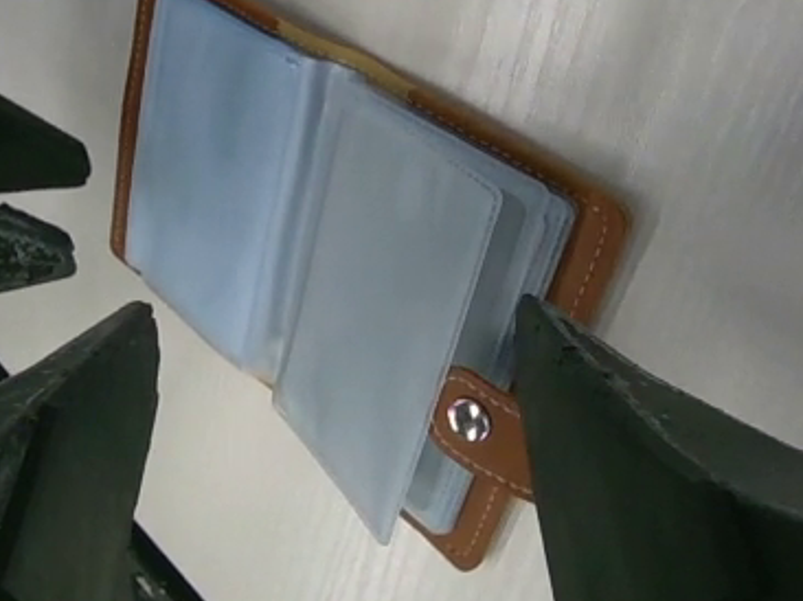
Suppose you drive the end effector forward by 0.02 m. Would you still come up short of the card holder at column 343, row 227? Yes
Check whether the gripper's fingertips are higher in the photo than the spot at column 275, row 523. Yes
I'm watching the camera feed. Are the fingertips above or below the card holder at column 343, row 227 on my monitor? Below
